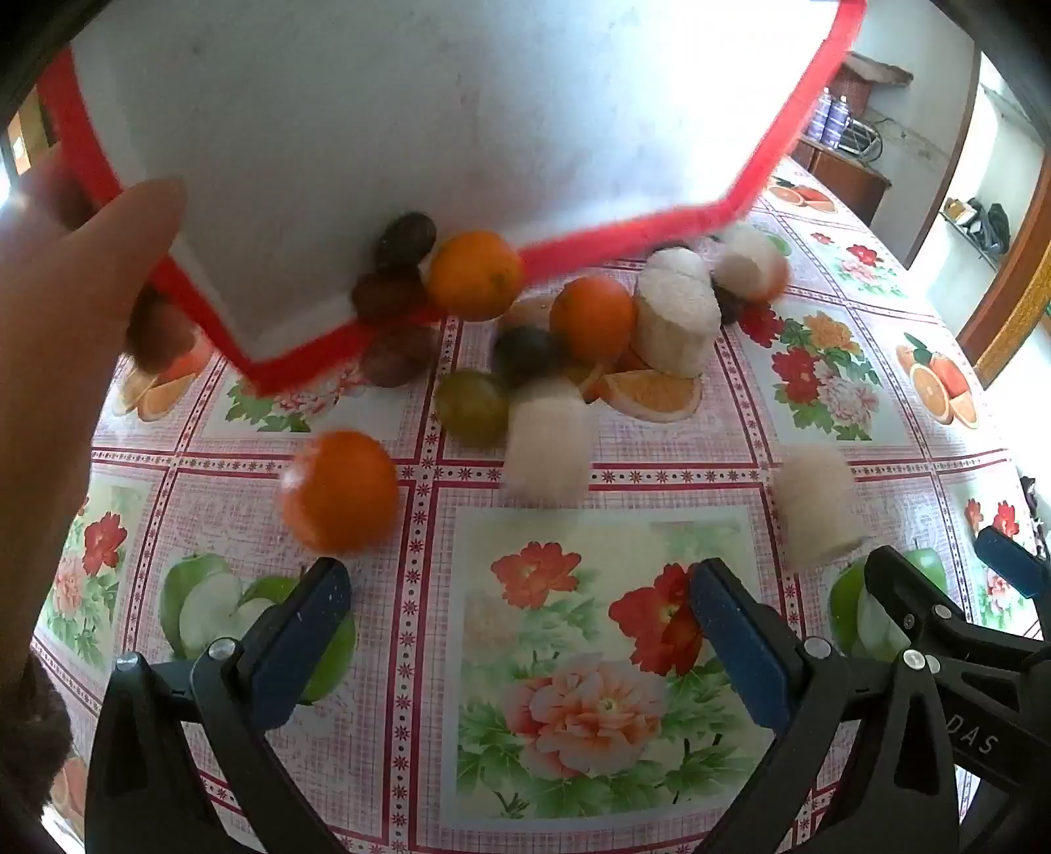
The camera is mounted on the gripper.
Give me the width of the dark fruit near (527, 354), please. Report lengths in centimeters.
Answer: 2.5
Find the distance between the dark fruit near (527, 354) and the camera. Report lengths in centimeters.
Answer: 12.8
